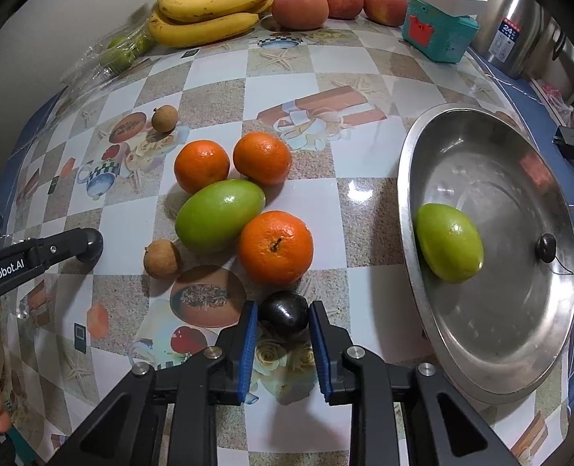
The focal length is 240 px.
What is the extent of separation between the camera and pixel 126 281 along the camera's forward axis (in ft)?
0.478

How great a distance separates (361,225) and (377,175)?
4.1 centimetres

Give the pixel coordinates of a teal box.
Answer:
[436,31]

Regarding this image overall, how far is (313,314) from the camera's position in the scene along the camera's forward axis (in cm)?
10.9

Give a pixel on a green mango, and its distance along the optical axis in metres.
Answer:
(219, 215), 0.122 metres

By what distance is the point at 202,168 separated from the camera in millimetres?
134

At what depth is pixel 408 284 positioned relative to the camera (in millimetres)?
134

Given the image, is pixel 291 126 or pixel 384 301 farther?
pixel 291 126

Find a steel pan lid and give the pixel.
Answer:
[514, 329]

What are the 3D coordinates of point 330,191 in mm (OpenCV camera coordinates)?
(29, -28, 155)

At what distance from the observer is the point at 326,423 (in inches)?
4.35

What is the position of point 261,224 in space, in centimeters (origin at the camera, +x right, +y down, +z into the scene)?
(-1.3, -0.4, 11.7)

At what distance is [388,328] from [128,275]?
18.3cm

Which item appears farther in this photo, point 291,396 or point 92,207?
point 92,207

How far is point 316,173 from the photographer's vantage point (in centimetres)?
16.0

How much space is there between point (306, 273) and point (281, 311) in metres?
0.033

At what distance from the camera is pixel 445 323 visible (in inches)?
4.82

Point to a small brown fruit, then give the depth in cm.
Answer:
(162, 257), 12.8 cm

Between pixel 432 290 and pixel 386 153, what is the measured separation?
10.3cm

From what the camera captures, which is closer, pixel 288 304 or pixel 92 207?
pixel 288 304

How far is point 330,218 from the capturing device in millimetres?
150
